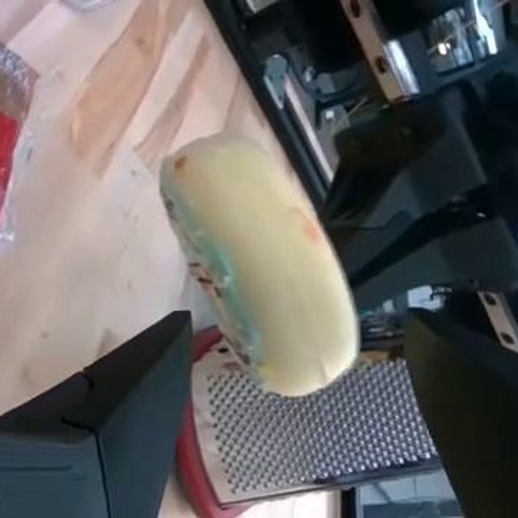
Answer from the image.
Right now, the pale iced doughnut is 2.1 cm from the gripper tips.
